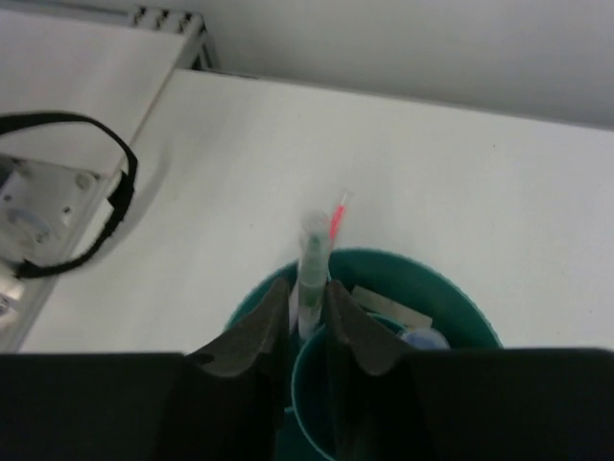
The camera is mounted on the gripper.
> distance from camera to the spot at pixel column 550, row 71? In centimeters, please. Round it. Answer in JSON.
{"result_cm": 43}
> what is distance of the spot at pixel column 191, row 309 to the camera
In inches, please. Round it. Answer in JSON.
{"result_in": 12}
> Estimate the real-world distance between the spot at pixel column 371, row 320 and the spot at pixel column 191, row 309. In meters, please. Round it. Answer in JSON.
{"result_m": 0.23}
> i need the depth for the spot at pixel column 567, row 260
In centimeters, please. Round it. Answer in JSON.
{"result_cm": 31}
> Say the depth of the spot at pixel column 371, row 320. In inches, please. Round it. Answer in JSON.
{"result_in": 4}
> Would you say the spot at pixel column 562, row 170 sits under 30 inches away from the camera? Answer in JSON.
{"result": true}
